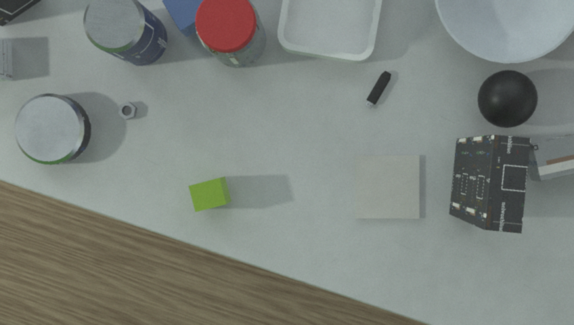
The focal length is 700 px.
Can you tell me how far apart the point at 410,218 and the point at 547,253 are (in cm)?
17.1

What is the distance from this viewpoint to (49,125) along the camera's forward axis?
32.63 inches

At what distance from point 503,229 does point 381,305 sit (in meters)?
0.23

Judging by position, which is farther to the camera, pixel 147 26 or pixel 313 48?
pixel 313 48

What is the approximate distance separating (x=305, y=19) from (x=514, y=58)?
24.9 centimetres

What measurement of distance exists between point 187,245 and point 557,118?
0.99m

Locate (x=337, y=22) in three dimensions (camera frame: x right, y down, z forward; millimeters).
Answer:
(61, -170, 845)

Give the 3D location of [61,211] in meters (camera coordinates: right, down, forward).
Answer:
(-0.524, 0.114, 1.628)

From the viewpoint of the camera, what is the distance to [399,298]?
849 millimetres

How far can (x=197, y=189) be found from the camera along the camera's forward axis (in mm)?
807

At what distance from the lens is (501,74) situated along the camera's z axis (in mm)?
791

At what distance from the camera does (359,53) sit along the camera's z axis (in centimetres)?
84.5

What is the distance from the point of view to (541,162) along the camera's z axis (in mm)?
804

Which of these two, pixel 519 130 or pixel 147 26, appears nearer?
pixel 147 26

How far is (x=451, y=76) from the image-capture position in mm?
844

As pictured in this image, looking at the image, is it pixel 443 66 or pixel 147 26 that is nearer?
pixel 147 26

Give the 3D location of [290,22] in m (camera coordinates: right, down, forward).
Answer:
(0.005, -0.170, 0.848)

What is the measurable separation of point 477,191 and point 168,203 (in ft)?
1.22

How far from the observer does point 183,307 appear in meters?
1.62

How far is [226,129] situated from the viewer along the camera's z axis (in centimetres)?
85.5

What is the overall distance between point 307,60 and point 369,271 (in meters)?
0.27
